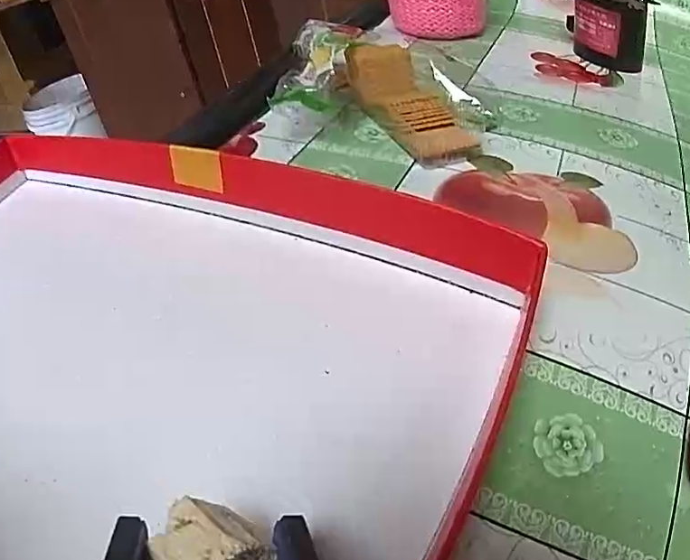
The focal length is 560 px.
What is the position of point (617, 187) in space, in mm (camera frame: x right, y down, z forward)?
(132, -49, 243)

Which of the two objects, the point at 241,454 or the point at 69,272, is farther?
the point at 69,272

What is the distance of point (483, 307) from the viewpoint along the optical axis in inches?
7.16

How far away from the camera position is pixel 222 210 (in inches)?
8.59

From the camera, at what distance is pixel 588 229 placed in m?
0.219

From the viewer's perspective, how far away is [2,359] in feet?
0.555

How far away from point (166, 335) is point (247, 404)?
4.0 centimetres

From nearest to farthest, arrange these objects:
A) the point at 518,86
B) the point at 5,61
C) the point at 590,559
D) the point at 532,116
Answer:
the point at 590,559
the point at 532,116
the point at 518,86
the point at 5,61

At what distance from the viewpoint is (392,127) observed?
0.277 m

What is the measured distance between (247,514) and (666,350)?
14.9 cm

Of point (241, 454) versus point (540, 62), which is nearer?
point (241, 454)

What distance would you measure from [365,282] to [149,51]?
1.389 meters

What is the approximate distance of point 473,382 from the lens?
16.0 centimetres

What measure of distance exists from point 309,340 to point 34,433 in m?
0.091

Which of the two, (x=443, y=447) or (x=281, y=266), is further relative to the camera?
(x=281, y=266)

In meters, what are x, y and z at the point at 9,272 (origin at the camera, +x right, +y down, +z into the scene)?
(-0.139, -0.008, 0.205)

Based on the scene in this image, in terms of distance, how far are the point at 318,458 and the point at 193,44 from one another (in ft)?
4.557

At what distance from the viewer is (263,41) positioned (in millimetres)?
1363

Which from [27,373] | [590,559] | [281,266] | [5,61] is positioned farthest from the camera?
[5,61]

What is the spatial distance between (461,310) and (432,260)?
20 millimetres

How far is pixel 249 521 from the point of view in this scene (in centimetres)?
12.2

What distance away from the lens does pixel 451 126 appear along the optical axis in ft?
0.900

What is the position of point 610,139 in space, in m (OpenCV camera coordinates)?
(0.149, -0.082, 0.277)
